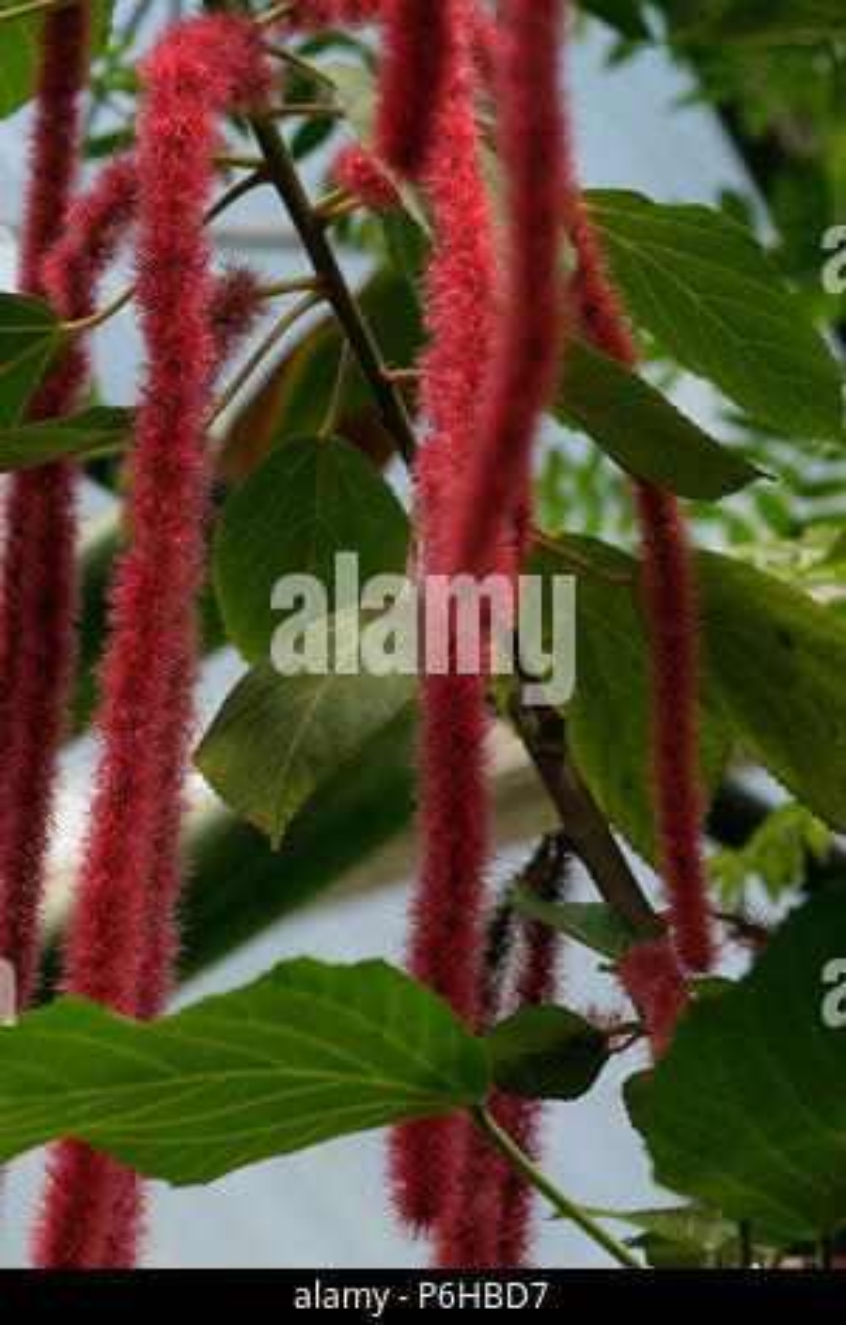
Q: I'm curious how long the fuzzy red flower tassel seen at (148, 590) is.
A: 12.6 inches
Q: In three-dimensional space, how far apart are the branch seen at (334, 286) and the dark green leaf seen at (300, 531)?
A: 6.1 inches
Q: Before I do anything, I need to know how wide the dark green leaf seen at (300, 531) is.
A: 2.9 inches
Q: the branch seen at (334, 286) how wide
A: 0.3 inches
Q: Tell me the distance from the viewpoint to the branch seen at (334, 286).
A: 34.1 inches
